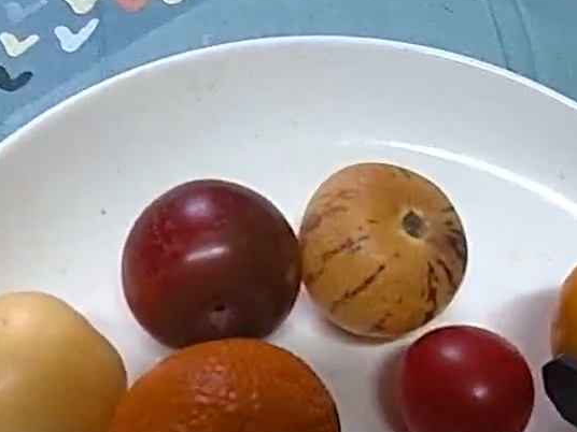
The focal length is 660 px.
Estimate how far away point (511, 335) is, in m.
0.167
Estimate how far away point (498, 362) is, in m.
0.135
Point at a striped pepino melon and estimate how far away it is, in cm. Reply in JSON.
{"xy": [383, 249], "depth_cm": 14.2}
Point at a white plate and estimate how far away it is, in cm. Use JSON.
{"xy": [437, 99], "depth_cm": 18.3}
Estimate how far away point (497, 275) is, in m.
0.174
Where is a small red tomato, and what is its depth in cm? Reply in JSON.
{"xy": [466, 394], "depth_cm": 13.3}
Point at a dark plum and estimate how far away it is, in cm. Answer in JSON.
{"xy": [211, 262], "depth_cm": 13.6}
